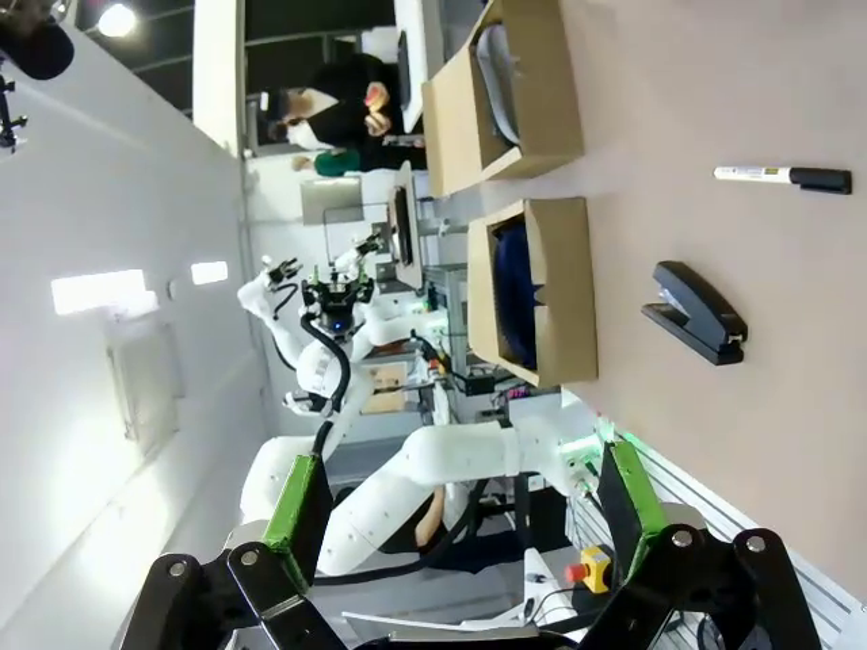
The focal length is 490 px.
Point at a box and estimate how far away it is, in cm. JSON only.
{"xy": [558, 230], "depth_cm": 59.7}
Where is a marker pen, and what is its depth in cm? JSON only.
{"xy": [835, 182], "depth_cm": 22.5}
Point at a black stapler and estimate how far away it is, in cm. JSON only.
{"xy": [696, 314], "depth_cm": 37.4}
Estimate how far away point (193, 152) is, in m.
3.73
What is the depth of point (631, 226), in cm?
50.3
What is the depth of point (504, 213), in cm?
67.6
